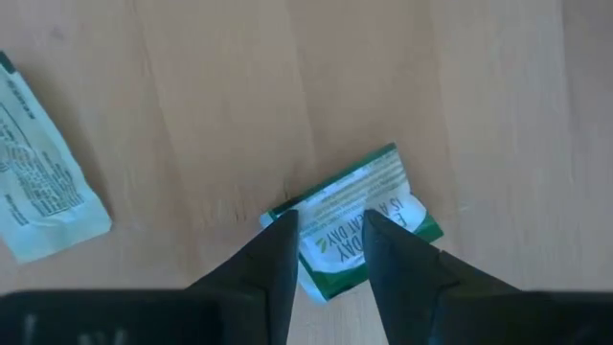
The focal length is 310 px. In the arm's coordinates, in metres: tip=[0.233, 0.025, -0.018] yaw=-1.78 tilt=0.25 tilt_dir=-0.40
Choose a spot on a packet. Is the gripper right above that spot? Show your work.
Packet: at (359, 196)
Spot straight below the gripper: (337, 224)
Gap right in the image ~ 0.007 m
Gap up in the image ~ 0.011 m
Image right, in the arm's axes = (cos(yaw), sin(yaw)) = (cos(-1.78), sin(-1.78)) = (-0.208, -0.978)
Image up, in the arm's axes = (-sin(yaw), cos(yaw)) = (0.978, -0.208)
Move = gap right * image right + gap up * image up = 0.007 * (-0.208, -0.978) + 0.011 * (0.978, -0.208) = (0.009, -0.009) m
New position = tip + move = (0.233, 0.025) + (0.009, -0.009) = (0.242, 0.016) m
Distance to move = sqrt(0.009**2 + (-0.009)**2) = 0.013 m
Lined up (within 0.02 m)? 0.013 < 0.02, so yes
